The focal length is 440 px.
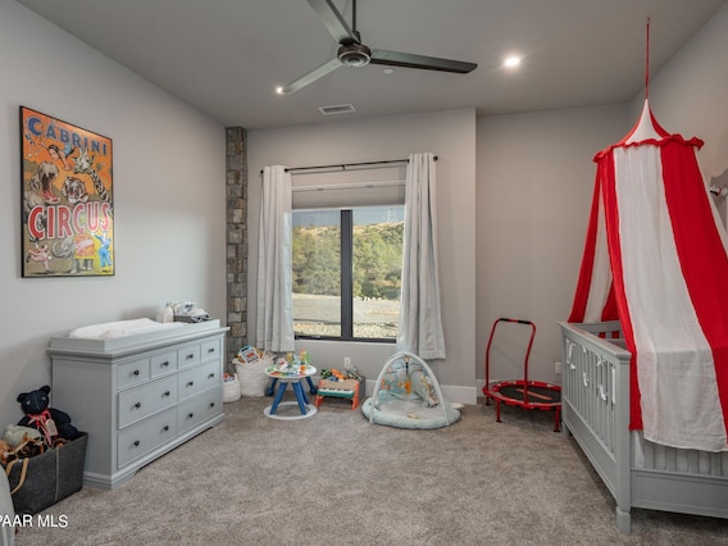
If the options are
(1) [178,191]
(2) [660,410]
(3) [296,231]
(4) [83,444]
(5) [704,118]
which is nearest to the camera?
(2) [660,410]

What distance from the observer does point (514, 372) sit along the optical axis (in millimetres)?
4361

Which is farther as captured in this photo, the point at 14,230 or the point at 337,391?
the point at 337,391

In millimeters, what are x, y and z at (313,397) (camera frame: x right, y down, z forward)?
(-483, 1187, 4202)

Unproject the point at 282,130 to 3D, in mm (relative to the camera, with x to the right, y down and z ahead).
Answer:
(-848, -1485, 4586)

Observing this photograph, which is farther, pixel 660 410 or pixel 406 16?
pixel 406 16

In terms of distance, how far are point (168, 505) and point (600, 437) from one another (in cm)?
233

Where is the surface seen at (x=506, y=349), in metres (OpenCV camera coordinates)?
(1.39, 0.74, 4.37)

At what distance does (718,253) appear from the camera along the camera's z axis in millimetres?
2272

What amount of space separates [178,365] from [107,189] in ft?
4.40

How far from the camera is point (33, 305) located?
2.55 meters

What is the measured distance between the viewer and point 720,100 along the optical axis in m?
2.71

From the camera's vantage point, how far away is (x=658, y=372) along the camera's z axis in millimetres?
2078

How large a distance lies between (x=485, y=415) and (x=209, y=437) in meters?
2.21

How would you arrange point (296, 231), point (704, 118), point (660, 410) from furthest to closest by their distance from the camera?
1. point (296, 231)
2. point (704, 118)
3. point (660, 410)

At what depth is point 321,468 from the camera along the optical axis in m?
2.74

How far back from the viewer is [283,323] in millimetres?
4392

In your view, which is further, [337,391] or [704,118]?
[337,391]

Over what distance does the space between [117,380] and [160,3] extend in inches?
85.6

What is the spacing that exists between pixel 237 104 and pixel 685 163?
3.39 meters

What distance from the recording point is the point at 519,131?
4.32m

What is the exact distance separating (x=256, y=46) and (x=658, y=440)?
3.24 meters

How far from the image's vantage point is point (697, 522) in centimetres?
220
